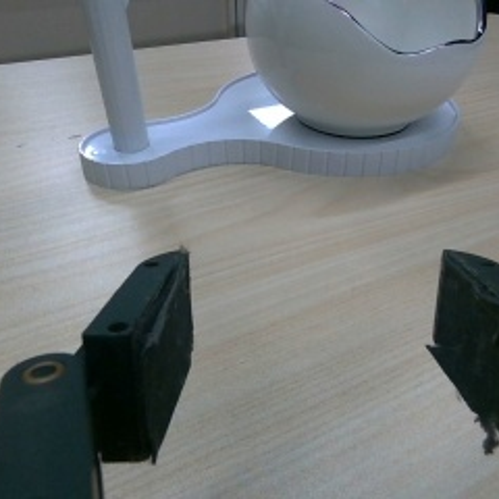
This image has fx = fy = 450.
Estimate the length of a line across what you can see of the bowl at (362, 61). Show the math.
Real size ≈ 11.4 cm
Edges: (256, 68), (470, 68)
Size in the image = 470 − 256 = 214 px
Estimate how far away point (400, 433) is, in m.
0.128
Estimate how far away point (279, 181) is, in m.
0.246
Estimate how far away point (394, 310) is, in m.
0.169
